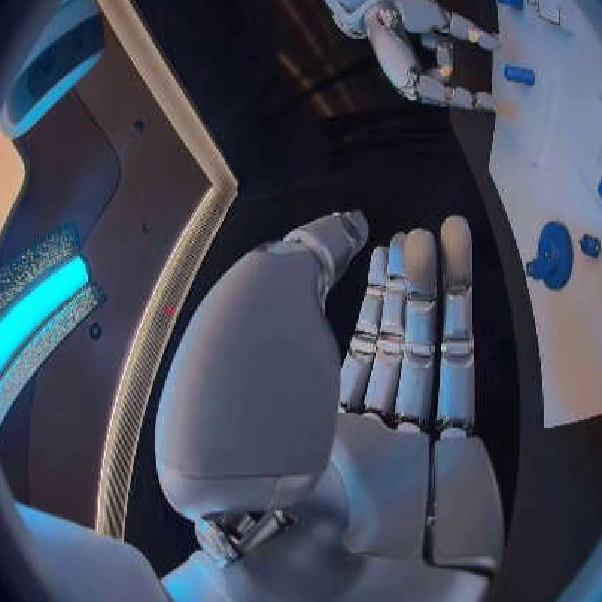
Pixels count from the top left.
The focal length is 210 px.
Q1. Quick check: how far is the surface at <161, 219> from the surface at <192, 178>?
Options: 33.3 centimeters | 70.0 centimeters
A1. 33.3 centimeters

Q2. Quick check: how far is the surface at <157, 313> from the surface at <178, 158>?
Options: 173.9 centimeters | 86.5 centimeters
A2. 86.5 centimeters

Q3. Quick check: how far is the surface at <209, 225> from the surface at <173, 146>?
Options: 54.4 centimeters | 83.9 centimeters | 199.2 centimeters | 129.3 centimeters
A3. 54.4 centimeters

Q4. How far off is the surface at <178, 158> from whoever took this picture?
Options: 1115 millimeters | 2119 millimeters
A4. 1115 millimeters

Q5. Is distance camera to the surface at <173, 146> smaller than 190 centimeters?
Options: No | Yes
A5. Yes

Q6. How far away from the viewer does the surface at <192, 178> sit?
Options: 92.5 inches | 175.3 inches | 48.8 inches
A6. 48.8 inches

